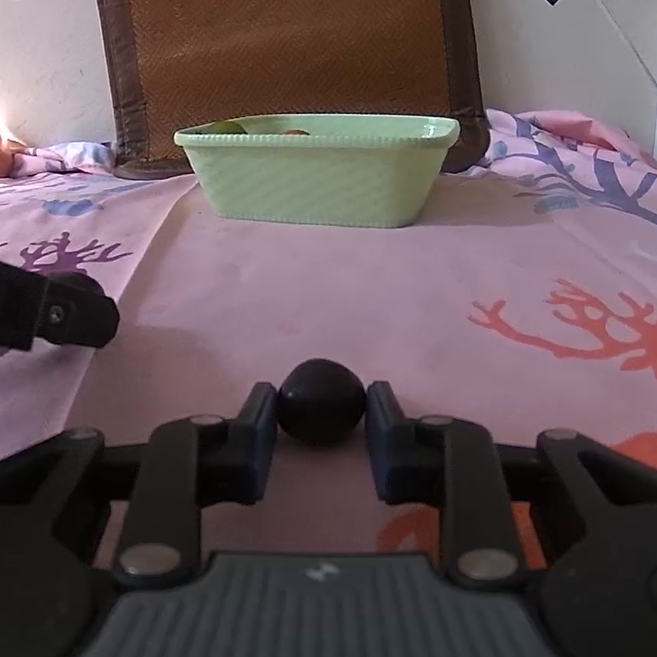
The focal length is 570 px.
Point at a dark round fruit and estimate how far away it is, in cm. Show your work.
Location: (320, 407)
Opposite edges: (302, 440), (339, 365)
Apparent size = sqrt((339 - 302)^2 + (440 - 365)^2) = 84 px
Actual size: about 2.1 cm
Depth = focal length * actual size / apparent size = 570 * 2.1 / 84 = 14.2 cm
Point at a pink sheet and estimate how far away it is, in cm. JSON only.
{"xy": [567, 283], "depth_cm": 24.6}
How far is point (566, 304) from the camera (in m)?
0.227
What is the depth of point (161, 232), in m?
0.310
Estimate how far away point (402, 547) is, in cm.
12.4
